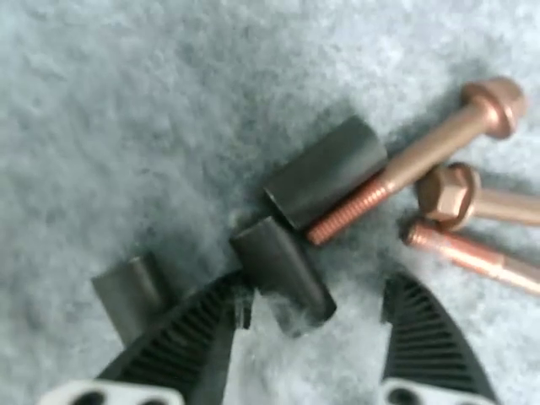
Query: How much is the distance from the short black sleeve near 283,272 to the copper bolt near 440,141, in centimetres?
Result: 6.4 centimetres.
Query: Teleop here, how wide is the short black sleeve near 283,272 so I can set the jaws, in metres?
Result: 0.017 metres.
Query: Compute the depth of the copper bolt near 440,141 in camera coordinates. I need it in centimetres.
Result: 12.0 centimetres.
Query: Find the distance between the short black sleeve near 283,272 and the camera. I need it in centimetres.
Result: 11.8 centimetres.
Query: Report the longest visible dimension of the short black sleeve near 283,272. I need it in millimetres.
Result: 37 millimetres.
